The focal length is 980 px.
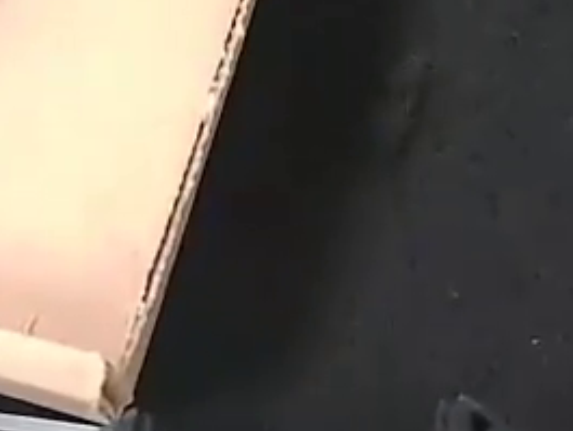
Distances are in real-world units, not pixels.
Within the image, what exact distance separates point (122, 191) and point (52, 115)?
2.0cm

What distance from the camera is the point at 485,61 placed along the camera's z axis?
20.8 centimetres

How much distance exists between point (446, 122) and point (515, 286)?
0.118 ft

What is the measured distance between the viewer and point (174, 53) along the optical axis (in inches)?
7.78

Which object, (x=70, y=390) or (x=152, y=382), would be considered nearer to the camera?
(x=70, y=390)

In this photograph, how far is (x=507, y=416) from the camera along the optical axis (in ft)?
0.616

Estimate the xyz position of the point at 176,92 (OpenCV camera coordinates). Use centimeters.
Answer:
(-2.2, -2.4, 19.5)

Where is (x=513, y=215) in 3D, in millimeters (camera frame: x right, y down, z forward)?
(45, 0, 199)

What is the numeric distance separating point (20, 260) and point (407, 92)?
8.4 cm

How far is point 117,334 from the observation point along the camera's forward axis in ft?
0.596

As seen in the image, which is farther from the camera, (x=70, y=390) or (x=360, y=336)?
(x=360, y=336)

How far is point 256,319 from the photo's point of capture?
18.8 centimetres

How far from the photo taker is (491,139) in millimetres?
203

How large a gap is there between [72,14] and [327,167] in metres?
0.059

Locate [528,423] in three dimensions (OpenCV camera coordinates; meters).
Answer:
(0.047, 0.040, 0.188)

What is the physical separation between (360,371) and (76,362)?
0.232 feet

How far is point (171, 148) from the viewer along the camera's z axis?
19.2 cm

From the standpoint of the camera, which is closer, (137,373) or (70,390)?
(70,390)

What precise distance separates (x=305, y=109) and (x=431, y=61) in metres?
0.028

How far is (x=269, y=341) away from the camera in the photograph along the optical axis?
0.615ft

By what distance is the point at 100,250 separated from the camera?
186 mm
